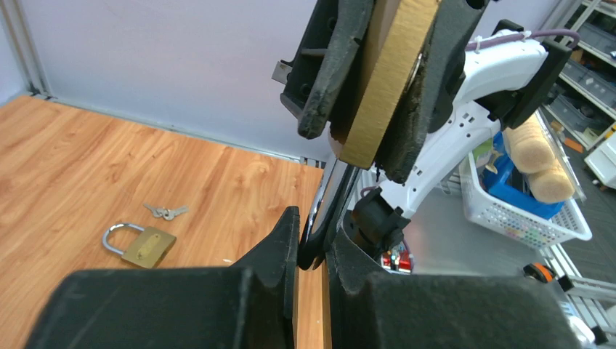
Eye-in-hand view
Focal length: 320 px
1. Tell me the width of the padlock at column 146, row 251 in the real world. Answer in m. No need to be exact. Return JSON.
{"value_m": 0.06}
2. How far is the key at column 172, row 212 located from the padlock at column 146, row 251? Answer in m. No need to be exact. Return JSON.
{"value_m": 0.09}
